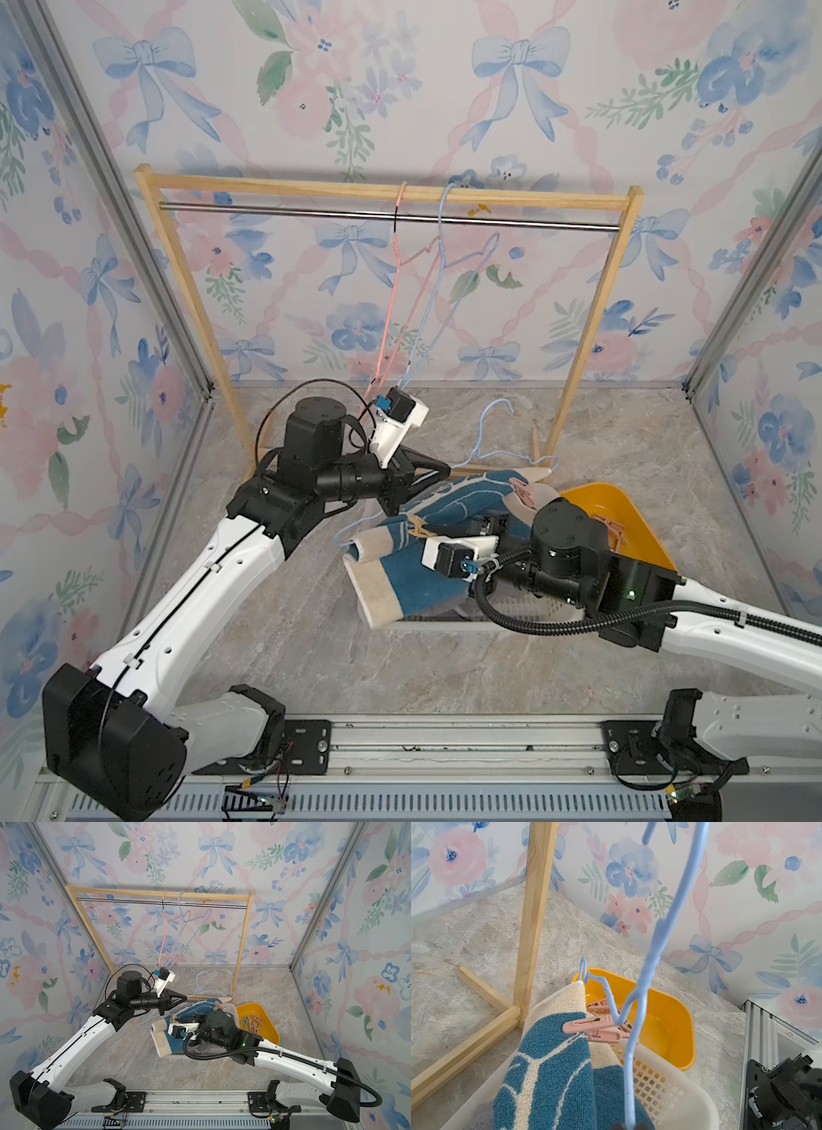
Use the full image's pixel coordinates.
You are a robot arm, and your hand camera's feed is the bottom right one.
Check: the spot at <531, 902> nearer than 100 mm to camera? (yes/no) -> No.
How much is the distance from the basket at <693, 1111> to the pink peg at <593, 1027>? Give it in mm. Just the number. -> 215
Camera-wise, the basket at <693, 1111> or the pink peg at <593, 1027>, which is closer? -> pink peg
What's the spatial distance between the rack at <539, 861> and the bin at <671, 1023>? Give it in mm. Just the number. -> 395
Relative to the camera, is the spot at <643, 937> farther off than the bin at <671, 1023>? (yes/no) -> Yes.
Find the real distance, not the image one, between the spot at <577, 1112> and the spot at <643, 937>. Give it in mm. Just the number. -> 660
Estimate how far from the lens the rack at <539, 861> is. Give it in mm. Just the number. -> 298
